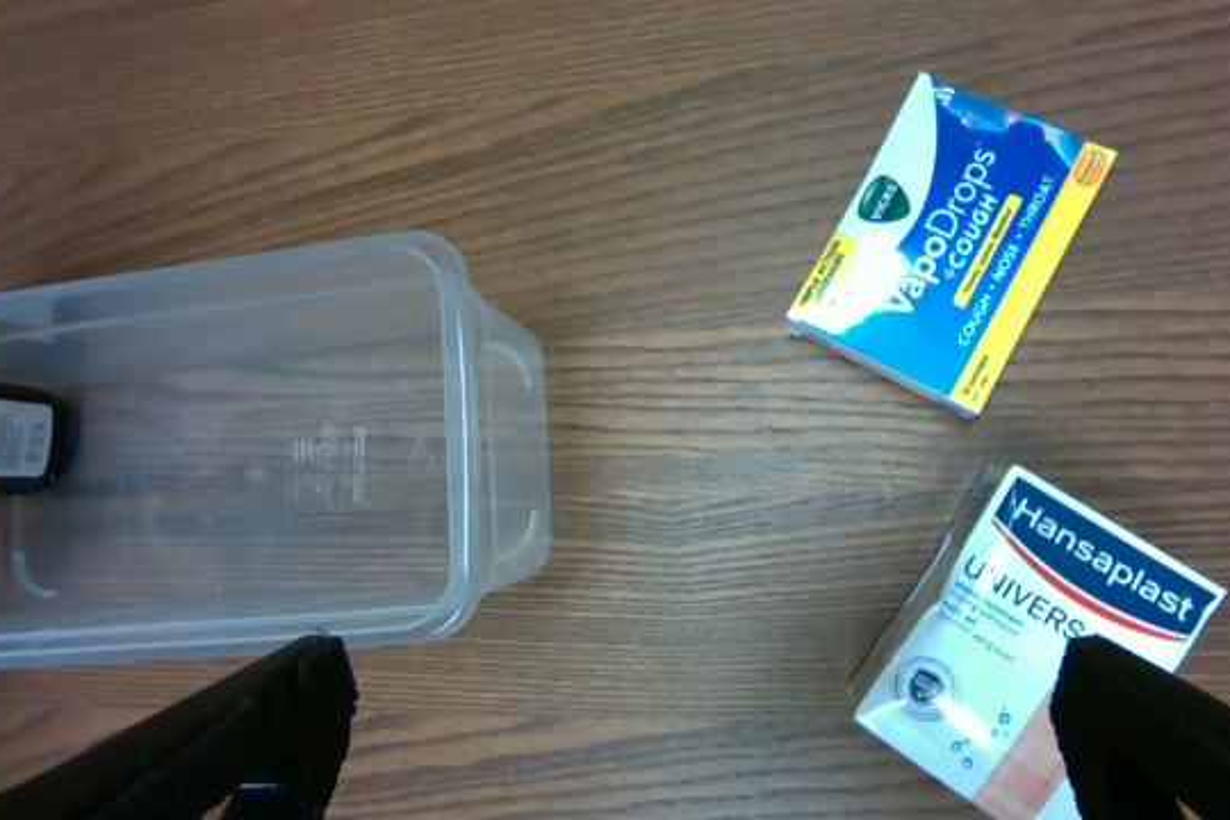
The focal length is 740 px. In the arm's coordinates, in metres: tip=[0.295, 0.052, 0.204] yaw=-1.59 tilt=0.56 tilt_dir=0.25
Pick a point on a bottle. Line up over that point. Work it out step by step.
Bottle: at (23, 431)
Where the gripper would land: (780, 551)
Gap right in the picture ≈ -0.362 m
Gap up in the picture ≈ 0.049 m
Picture right, in the arm's axes = (cos(yaw), sin(yaw)) = (cos(-1.59), sin(-1.59)) = (-0.019, -1.000)
Picture up, in the arm's axes = (-sin(yaw), cos(yaw)) = (1.000, -0.019)
Move = gap right * picture right + gap up * picture up = -0.362 * (-0.019, -1.000) + 0.049 * (1.000, -0.019) = (0.056, 0.361) m
Goal = tip + move = (0.295, 0.052) + (0.056, 0.361) = (0.351, 0.413) m
Distance to move = sqrt(0.056^2 + 0.361^2) = 0.365 m
Lined up already (within 0.02 m)? 0.365 >= 0.02, so no
